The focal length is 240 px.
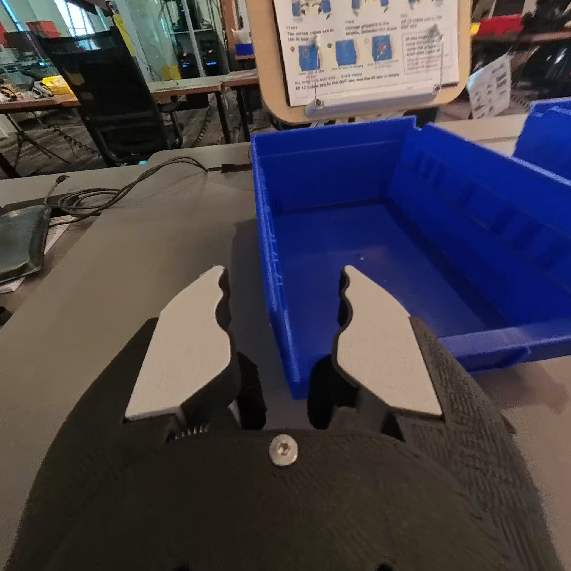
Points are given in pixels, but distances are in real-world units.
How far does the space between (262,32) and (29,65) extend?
663.7cm

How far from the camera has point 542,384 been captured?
17.1 cm

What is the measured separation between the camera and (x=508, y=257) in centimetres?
20.1

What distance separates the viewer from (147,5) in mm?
4360

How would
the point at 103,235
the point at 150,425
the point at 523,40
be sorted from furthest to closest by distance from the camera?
1. the point at 523,40
2. the point at 103,235
3. the point at 150,425

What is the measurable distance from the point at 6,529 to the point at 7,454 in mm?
46

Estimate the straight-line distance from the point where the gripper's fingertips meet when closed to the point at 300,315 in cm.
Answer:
9.1

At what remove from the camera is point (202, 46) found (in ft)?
15.917

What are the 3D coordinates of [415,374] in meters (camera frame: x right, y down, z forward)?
(0.037, 0.025, 0.069)

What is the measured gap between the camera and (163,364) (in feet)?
0.237

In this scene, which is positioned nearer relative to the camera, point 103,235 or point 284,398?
point 284,398

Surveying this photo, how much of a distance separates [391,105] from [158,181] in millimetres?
436

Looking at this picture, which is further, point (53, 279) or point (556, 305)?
point (53, 279)

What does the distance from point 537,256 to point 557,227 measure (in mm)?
22

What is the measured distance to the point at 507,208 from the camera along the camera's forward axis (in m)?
0.199

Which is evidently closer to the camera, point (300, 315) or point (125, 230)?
point (300, 315)

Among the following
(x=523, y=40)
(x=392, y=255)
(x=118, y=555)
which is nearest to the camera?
(x=118, y=555)

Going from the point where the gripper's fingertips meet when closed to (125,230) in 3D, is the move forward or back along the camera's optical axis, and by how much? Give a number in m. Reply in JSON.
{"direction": "forward", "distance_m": 0.211}

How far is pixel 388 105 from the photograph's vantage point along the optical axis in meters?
0.374

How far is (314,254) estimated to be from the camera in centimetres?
28.6

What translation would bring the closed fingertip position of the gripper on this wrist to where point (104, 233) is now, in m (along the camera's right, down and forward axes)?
(-0.266, -0.067, 0.208)

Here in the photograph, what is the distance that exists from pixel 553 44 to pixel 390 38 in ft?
9.570

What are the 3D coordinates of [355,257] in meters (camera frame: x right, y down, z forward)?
(0.081, -0.033, 0.277)

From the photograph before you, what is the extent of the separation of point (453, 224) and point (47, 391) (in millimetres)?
403

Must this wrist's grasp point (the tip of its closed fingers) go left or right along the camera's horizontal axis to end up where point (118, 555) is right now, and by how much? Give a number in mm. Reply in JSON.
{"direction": "left", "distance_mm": 25}

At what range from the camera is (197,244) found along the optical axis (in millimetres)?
317

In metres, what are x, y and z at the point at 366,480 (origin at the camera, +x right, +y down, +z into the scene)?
(0.015, 0.037, 0.045)
